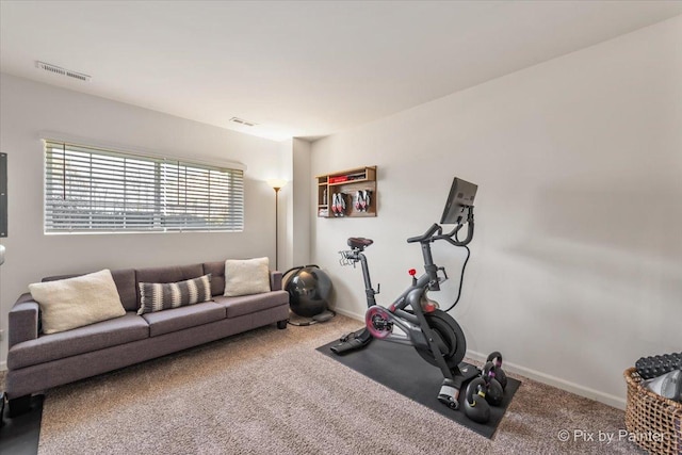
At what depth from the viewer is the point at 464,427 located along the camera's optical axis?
5.94 feet

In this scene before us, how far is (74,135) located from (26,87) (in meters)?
0.49

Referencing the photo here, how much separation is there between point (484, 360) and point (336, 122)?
10.3 feet

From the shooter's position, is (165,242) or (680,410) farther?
(165,242)

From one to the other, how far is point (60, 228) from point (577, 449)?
4.46 m

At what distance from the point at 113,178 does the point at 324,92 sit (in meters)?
2.46

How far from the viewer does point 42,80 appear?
262cm

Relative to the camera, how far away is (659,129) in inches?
74.2

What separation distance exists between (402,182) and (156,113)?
3.00 metres

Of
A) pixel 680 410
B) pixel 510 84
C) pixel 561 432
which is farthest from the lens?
pixel 510 84

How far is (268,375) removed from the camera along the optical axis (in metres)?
2.44

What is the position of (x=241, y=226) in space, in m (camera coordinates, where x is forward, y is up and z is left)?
(4.12, 0.02, 1.45)

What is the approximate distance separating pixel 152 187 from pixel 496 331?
3.99 m

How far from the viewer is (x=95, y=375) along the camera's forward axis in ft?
7.62

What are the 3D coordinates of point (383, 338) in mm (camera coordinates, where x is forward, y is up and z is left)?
(2676, -1045, -397)

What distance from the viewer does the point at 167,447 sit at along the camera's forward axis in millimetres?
1649

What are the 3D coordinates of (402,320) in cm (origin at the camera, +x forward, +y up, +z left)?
(247, -81, -53)

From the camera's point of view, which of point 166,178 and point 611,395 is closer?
point 611,395

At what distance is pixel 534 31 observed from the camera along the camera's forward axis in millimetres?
1958

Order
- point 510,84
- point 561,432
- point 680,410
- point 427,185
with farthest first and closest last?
1. point 427,185
2. point 510,84
3. point 561,432
4. point 680,410

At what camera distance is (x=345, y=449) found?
1.64 meters

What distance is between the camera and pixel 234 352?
2873 millimetres

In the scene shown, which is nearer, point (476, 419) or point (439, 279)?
point (476, 419)
